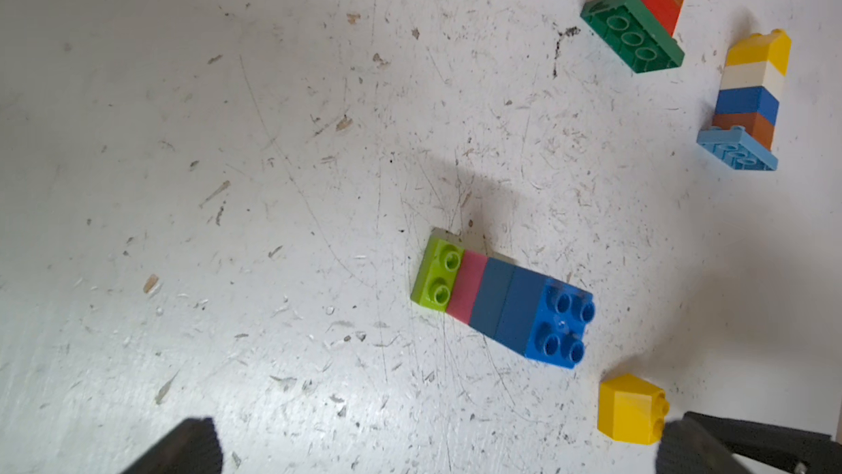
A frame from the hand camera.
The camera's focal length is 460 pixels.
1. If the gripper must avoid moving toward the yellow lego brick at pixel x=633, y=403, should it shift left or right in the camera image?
left
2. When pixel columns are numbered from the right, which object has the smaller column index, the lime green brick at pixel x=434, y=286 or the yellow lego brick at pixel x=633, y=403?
the yellow lego brick
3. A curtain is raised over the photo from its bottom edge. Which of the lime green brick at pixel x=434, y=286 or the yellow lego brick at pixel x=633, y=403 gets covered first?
the yellow lego brick
